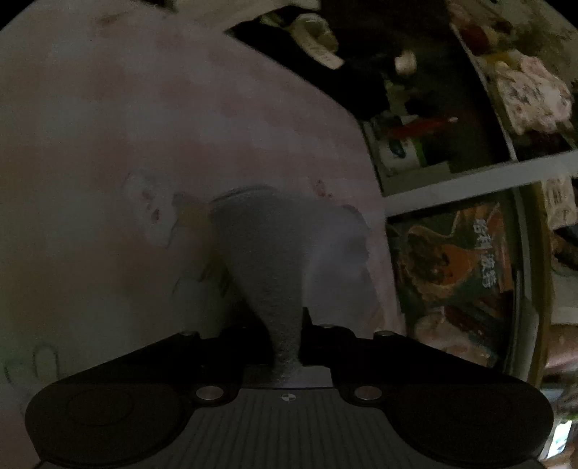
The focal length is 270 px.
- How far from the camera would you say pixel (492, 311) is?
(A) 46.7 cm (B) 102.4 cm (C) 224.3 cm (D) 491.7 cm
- (A)
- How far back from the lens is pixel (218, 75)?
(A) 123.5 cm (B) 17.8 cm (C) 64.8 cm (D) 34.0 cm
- (B)
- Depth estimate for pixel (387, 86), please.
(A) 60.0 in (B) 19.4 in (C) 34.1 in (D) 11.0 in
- (B)
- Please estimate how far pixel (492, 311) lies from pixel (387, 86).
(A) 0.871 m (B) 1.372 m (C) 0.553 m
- (C)
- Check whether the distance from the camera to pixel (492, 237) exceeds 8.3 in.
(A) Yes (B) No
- (A)
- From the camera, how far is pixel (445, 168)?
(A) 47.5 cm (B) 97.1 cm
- (A)
